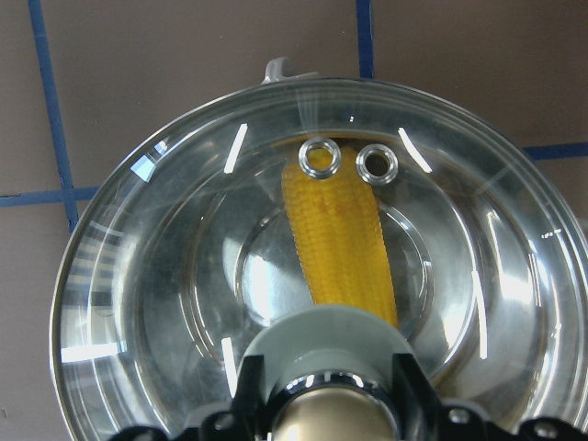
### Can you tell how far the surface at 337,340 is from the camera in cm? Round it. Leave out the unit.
15

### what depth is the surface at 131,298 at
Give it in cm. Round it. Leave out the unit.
22

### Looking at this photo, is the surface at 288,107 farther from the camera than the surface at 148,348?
no

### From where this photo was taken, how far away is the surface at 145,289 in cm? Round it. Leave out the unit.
23

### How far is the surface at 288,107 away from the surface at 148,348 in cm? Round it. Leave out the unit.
15

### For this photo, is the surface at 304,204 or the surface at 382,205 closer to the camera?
surface at 304,204

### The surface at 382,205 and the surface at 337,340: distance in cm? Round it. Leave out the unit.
14

